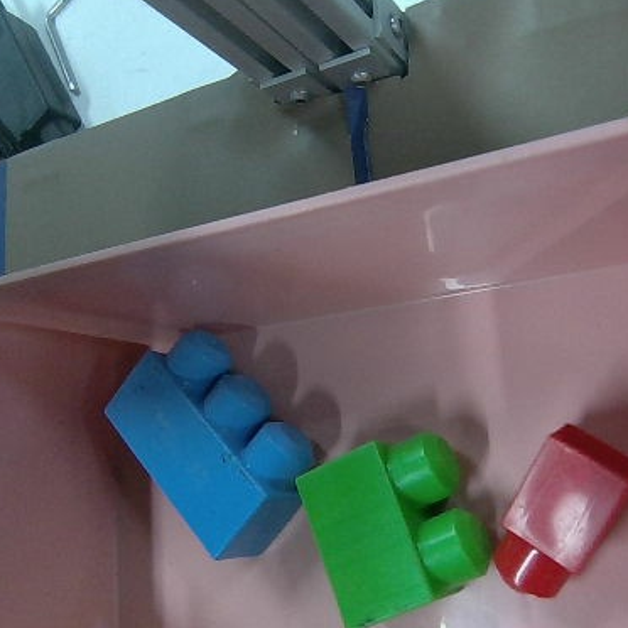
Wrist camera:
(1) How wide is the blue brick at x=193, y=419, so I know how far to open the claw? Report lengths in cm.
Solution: ~6.1 cm.
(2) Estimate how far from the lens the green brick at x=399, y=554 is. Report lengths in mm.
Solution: ~289 mm.
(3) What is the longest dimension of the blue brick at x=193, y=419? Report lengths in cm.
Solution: ~9.9 cm.
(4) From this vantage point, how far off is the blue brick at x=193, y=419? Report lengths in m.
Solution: ~0.341 m.
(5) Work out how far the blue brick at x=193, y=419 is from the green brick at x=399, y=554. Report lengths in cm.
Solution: ~11.3 cm.
